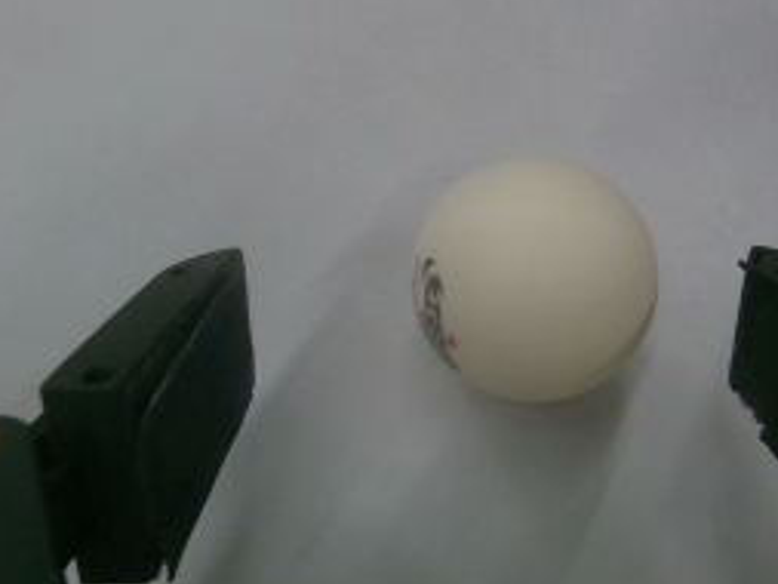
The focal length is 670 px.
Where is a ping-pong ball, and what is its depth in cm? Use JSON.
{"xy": [536, 284], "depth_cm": 9.4}
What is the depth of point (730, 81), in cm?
18.1
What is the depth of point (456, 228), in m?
0.099
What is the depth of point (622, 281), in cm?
9.7
